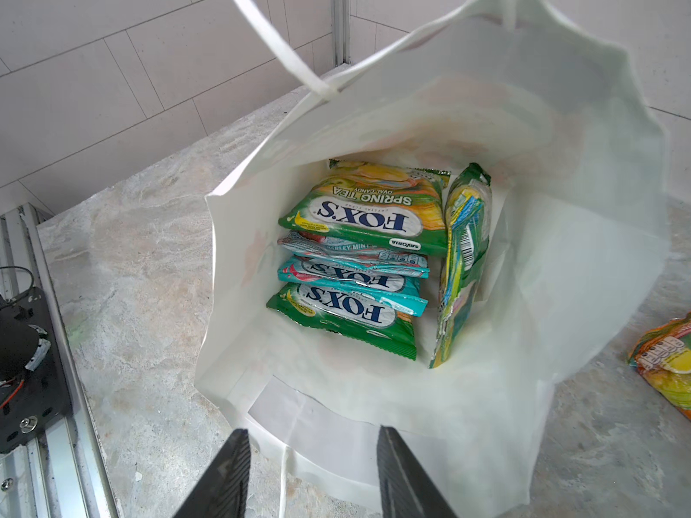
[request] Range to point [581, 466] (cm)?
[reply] 26.6 centimetres
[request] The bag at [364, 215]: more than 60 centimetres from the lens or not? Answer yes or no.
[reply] no
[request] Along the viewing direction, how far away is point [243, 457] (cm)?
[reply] 7.3 centimetres
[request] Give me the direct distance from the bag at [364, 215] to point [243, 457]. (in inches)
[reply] 7.6 inches
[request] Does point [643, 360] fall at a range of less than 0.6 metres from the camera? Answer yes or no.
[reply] yes
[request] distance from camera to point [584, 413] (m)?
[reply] 0.291 metres
